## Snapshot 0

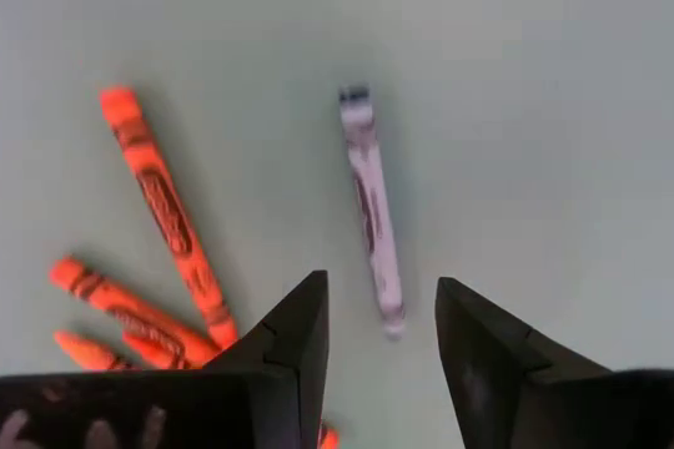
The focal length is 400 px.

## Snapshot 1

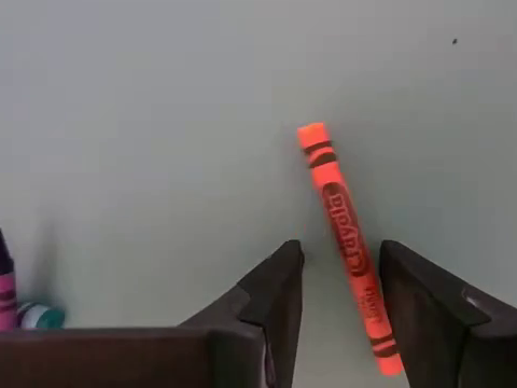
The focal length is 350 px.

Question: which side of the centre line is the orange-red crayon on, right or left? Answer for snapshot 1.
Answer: right

